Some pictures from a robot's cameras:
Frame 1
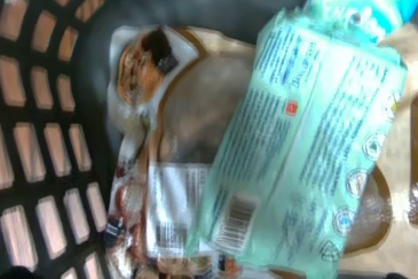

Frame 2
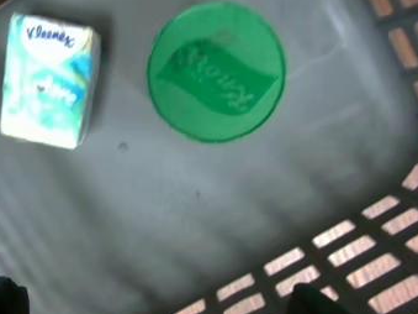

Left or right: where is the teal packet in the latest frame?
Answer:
left
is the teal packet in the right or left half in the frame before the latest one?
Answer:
right
